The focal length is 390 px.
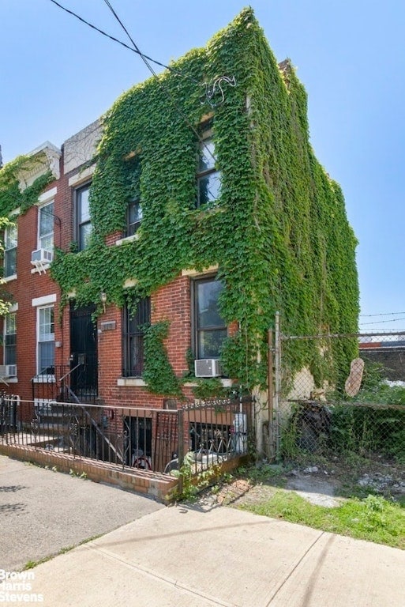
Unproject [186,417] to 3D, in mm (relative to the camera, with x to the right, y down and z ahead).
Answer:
(-288, 2081, 7070)

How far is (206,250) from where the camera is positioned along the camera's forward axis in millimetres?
7074

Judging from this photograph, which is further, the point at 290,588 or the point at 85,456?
the point at 85,456

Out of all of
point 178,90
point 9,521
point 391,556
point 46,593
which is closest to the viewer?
point 46,593

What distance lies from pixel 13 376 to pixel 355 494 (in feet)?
33.0

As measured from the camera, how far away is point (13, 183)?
487 inches

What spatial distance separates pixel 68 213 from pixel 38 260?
152 centimetres

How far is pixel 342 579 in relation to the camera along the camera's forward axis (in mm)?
3027

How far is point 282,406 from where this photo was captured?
680 centimetres

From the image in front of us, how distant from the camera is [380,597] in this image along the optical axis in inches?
110

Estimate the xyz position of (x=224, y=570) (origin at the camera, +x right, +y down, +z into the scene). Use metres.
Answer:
(0.18, 2.18, 3.17)

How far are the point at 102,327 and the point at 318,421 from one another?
16.7 feet

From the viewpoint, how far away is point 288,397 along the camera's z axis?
7148 millimetres

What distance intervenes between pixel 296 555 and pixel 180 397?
408 centimetres

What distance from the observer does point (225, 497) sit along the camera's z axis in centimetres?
484

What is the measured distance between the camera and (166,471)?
244 inches

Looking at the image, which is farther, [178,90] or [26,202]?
[26,202]

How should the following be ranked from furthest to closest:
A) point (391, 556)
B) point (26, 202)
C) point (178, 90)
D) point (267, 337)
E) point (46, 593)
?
point (26, 202)
point (178, 90)
point (267, 337)
point (391, 556)
point (46, 593)

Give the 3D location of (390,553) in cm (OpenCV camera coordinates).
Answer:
(166, 220, 342)

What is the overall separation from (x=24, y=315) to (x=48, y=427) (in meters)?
4.04

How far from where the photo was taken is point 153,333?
7789mm

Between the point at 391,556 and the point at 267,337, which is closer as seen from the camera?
the point at 391,556

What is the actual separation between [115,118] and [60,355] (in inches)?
237
